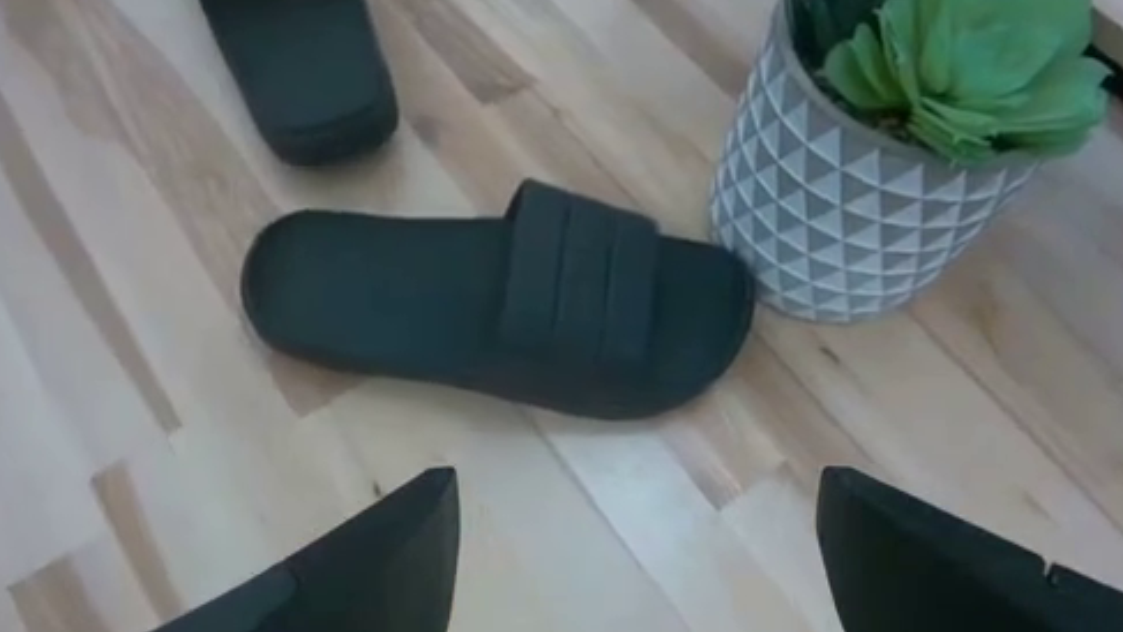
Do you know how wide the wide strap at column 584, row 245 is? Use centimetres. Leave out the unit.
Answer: 6.6
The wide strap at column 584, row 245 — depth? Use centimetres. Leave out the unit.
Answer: 33.2
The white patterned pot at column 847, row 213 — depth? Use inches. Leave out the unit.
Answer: 12.4
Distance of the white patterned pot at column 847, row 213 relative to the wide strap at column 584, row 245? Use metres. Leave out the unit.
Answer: 0.112
